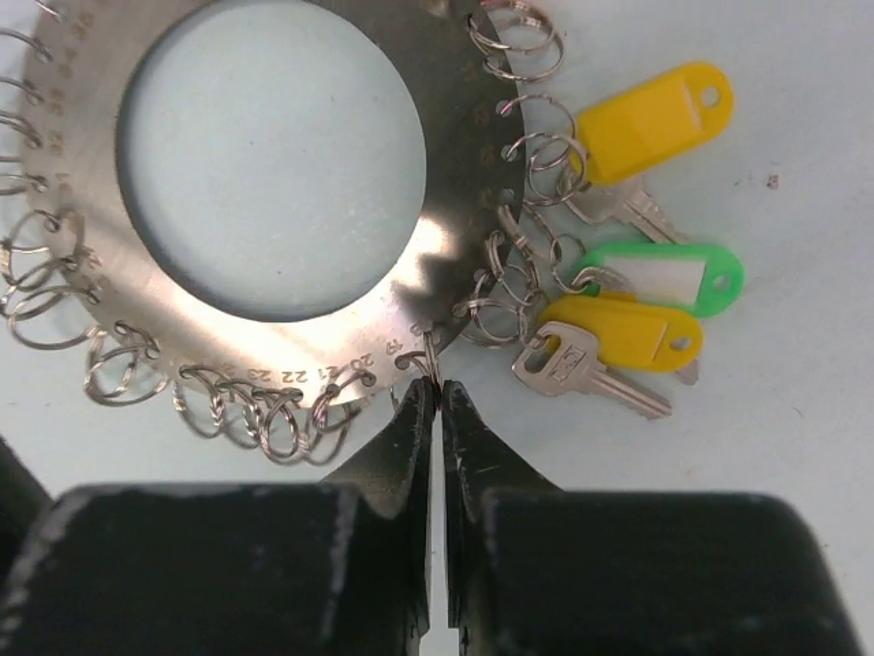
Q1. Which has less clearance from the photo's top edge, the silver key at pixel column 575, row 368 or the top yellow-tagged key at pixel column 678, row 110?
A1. the top yellow-tagged key

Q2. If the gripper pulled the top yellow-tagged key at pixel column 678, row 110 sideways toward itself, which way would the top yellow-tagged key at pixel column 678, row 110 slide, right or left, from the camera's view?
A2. left

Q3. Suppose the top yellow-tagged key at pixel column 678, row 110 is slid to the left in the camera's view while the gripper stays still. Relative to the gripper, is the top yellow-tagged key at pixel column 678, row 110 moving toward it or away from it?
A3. toward it

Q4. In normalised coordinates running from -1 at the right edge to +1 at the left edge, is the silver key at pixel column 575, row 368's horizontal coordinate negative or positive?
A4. negative

